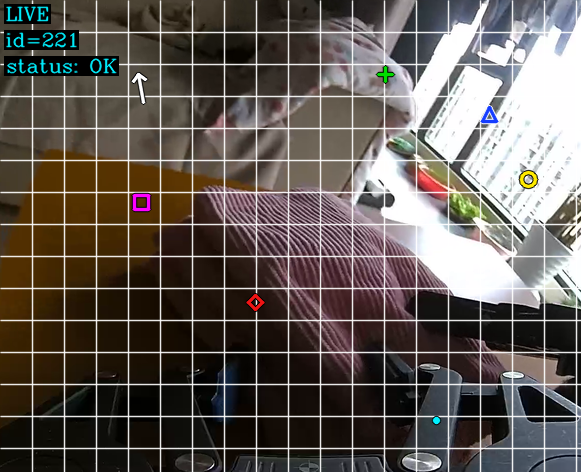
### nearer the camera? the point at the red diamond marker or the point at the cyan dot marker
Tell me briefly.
The point at the cyan dot marker is in front.

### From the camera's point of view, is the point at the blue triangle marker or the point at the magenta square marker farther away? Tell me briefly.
My answer is the point at the blue triangle marker.

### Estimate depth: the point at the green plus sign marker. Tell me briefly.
Somewhere near 79.7 centimeters.

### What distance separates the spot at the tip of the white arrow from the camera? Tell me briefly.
I'd say 77.2 centimeters.

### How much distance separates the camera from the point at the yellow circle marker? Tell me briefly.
Looks like 234.1 centimeters.

